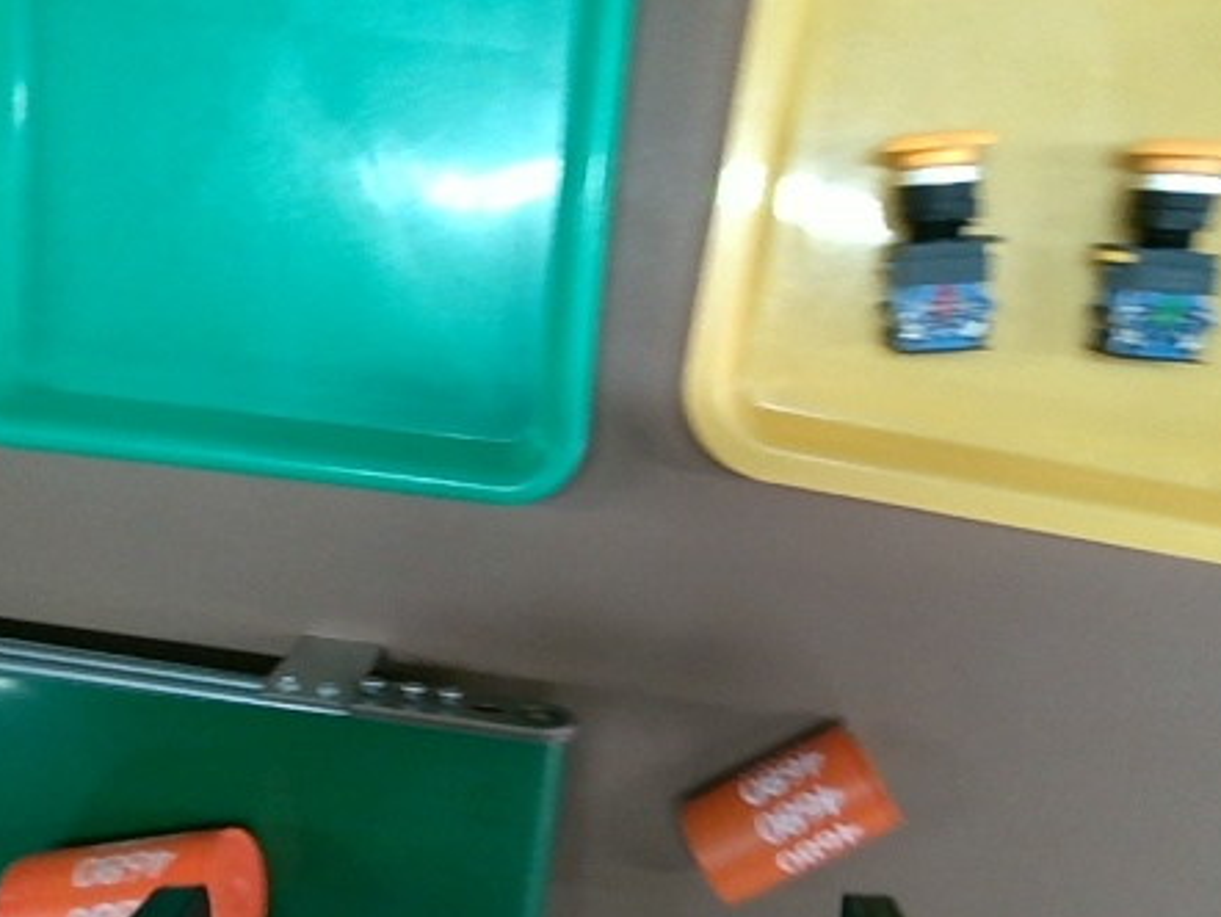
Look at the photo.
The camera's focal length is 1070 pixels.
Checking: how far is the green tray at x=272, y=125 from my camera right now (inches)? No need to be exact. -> 16
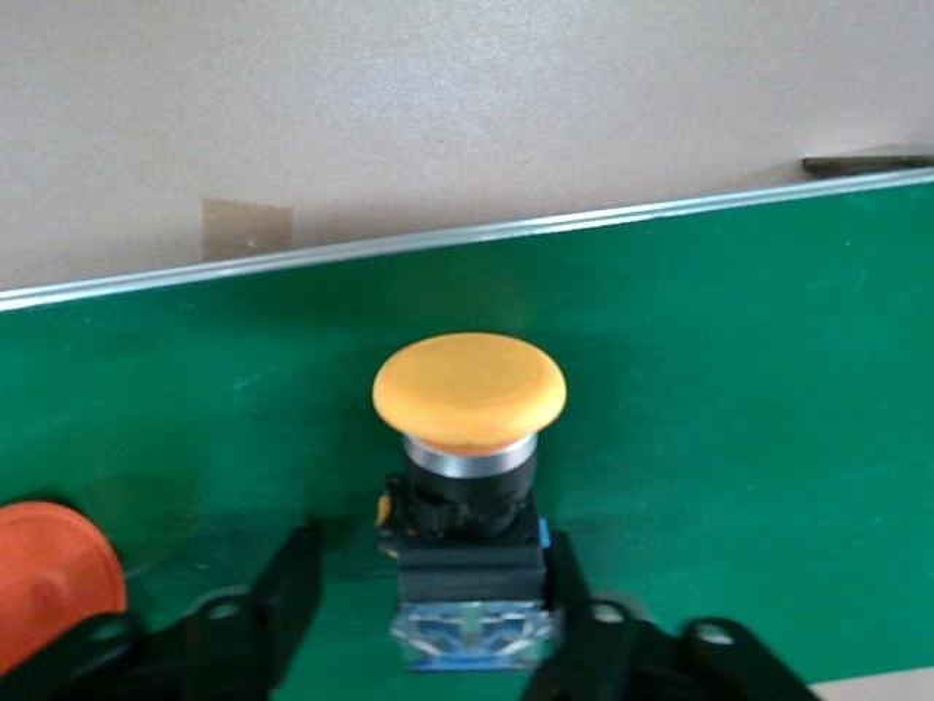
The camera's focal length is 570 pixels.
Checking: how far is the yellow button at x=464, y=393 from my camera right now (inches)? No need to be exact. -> 4
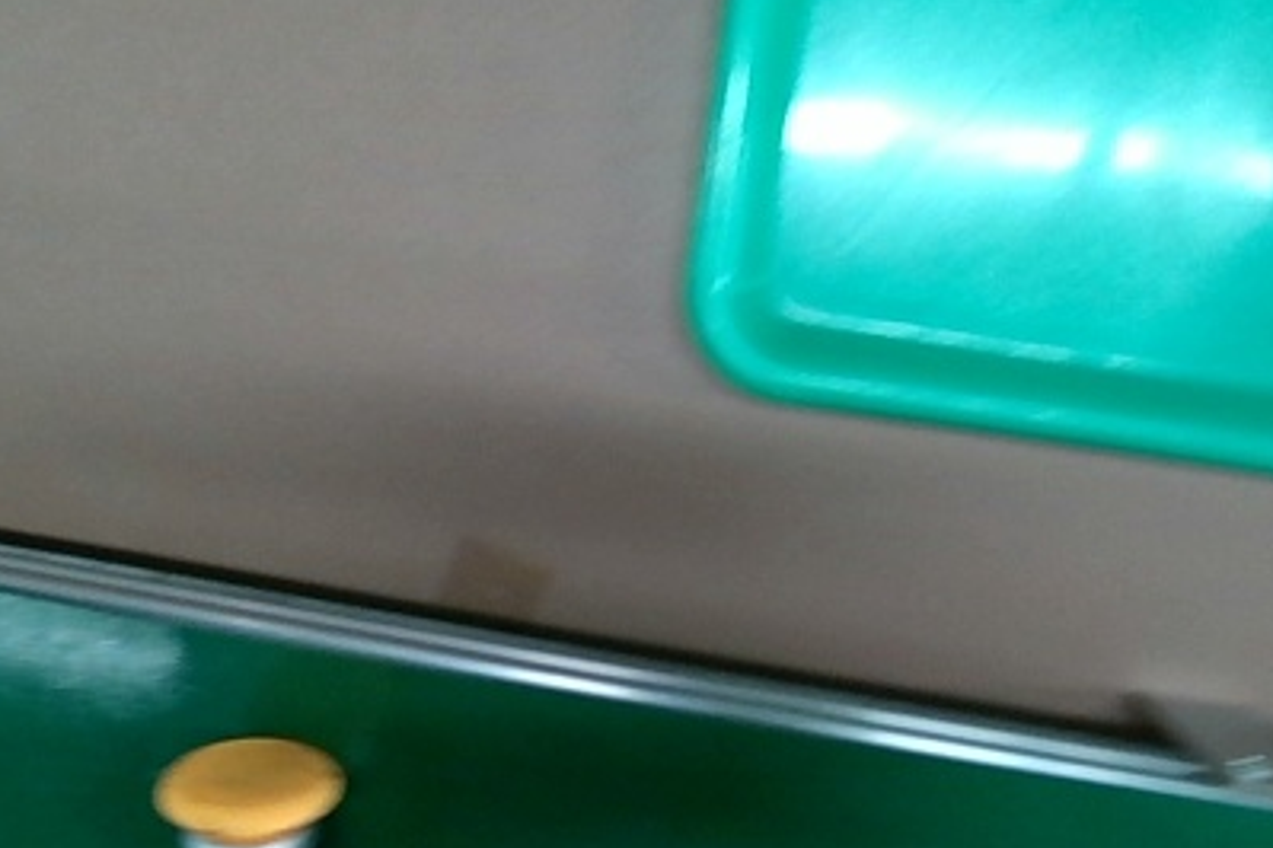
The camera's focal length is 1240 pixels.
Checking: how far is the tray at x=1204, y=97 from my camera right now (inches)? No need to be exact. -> 13
